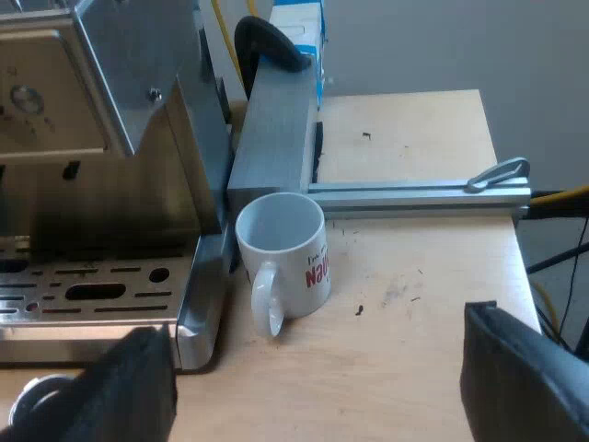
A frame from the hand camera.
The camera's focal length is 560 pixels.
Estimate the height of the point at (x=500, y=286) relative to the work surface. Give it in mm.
0 millimeters
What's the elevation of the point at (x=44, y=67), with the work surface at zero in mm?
290 millimeters
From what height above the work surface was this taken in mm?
431 millimeters
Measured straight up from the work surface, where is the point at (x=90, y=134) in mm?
243 millimeters
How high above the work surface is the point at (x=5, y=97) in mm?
272 millimeters
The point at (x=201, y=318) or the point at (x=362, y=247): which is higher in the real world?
The point at (x=201, y=318)
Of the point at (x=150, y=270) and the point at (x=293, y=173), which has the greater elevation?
The point at (x=293, y=173)
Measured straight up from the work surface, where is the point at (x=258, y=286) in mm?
81 millimeters
